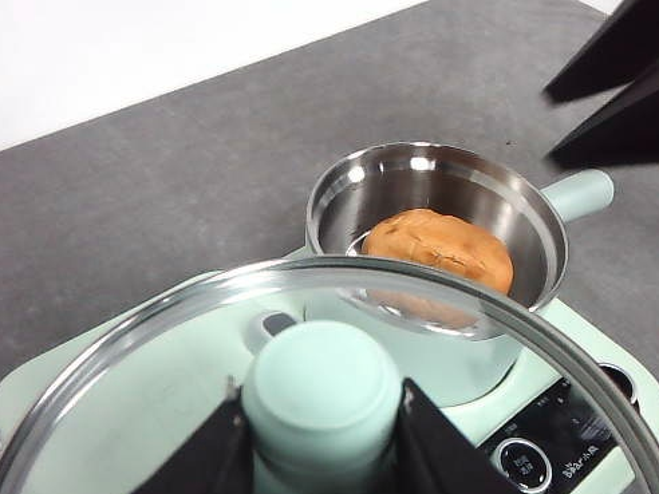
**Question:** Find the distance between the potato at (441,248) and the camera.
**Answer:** approx. 35.5 cm

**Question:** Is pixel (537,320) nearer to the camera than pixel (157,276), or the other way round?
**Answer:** pixel (537,320)

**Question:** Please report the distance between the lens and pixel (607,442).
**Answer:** approx. 36.6 cm

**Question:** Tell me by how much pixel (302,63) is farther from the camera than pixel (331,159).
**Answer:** approx. 12.6 cm

